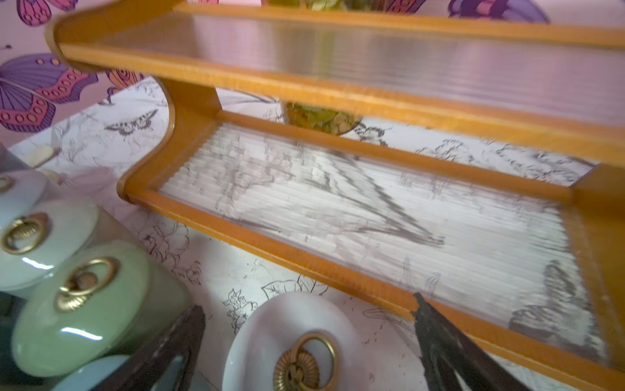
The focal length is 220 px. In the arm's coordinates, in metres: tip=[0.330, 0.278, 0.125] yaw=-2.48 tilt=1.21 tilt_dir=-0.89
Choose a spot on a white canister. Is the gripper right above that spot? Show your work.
White canister: pixel (257, 339)
Spot straight below the gripper: (310, 333)
Error right in the image ≈ -0.028 m
Error up in the image ≈ -0.002 m
Image right, in the arm's axes = (cos(yaw), sin(yaw)) = (cos(-2.48), sin(-2.48)) = (-0.789, -0.614)
Image up, in the arm's axes = (-sin(yaw), cos(yaw)) = (0.614, -0.789)
Move = error right · image right + error up · image up = -0.028 · (-0.789, -0.614) + (-0.002) · (0.614, -0.789) = (0.021, 0.019) m
Target = tip + move = (0.330, 0.278) + (0.021, 0.019) = (0.351, 0.297) m
Length of the move = √(0.021² + 0.019²) = 0.028 m
Lined up (within 0.02 m)? 0.028 ≥ 0.02, so no
